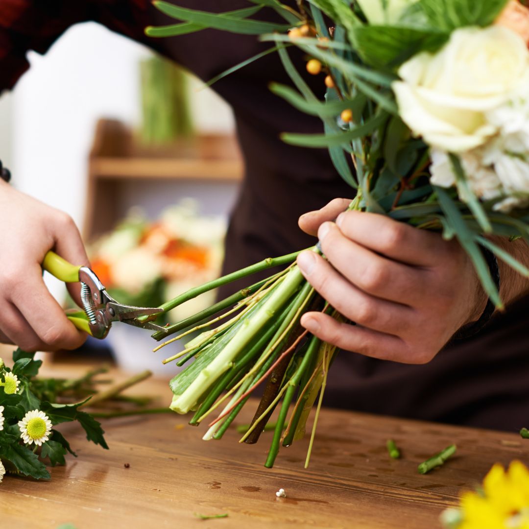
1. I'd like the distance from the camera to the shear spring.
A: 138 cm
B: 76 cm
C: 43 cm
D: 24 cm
B
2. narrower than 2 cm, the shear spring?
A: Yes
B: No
A
